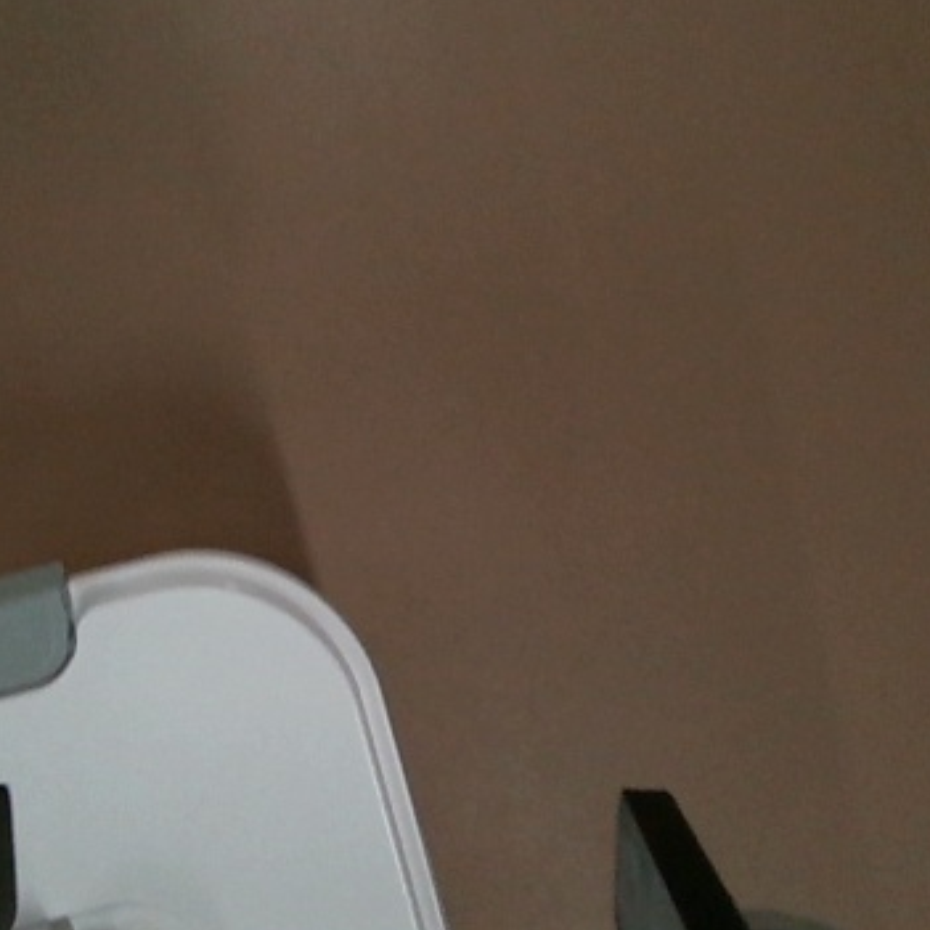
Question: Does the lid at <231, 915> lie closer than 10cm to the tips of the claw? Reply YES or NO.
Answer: NO.

